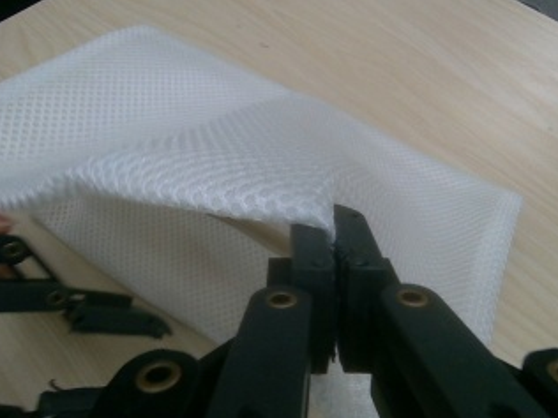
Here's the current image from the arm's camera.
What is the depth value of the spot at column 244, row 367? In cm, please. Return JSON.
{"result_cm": 5.3}
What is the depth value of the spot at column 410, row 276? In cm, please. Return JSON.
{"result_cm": 22.0}
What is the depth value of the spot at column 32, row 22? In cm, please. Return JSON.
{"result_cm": 33.8}
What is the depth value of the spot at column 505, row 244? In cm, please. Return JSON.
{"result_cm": 23.7}
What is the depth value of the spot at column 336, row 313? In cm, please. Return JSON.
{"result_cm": 8.0}
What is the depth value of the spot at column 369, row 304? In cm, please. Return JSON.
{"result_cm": 7.6}
